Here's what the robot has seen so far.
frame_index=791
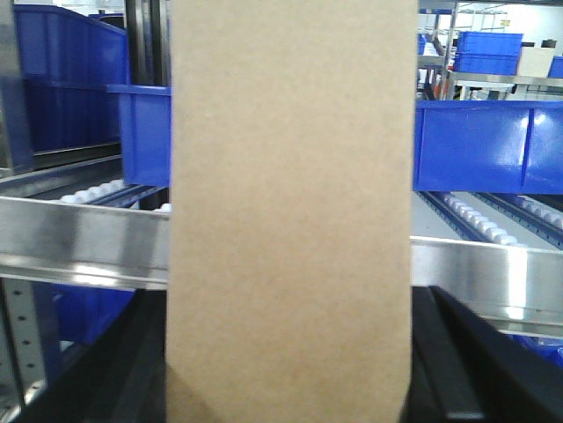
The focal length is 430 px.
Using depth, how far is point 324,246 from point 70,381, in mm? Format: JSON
{"value_mm": 47}
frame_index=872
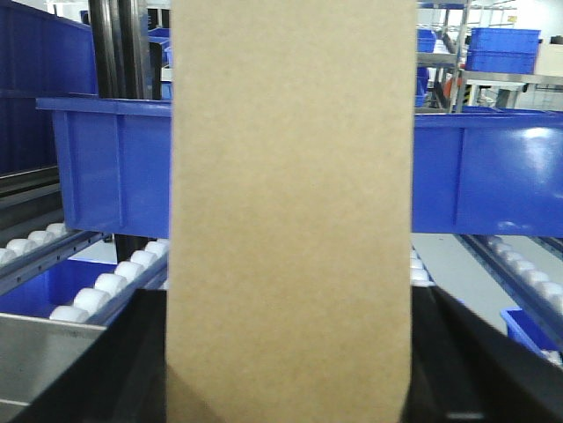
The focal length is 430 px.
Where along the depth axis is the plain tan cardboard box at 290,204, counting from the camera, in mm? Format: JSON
{"value_mm": 73}
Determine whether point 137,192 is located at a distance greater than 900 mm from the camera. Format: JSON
{"value": false}
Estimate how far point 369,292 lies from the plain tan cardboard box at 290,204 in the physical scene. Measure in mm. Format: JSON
{"value_mm": 22}
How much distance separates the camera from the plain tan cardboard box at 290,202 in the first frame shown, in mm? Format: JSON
{"value_mm": 78}
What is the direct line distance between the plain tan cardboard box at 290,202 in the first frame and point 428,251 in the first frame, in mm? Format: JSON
{"value_mm": 425}
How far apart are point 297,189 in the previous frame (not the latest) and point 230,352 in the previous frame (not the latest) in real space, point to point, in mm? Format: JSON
{"value_mm": 33}
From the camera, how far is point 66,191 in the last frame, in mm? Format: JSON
{"value_mm": 574}
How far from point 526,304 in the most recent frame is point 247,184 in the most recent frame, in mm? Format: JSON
{"value_mm": 651}
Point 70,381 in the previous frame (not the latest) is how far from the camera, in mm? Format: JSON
{"value_mm": 70}
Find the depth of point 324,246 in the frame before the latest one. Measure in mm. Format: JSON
{"value_mm": 79}
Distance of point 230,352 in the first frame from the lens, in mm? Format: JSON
{"value_mm": 81}
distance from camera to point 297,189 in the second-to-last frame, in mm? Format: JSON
{"value_mm": 78}
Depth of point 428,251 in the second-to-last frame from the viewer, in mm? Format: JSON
{"value_mm": 469}
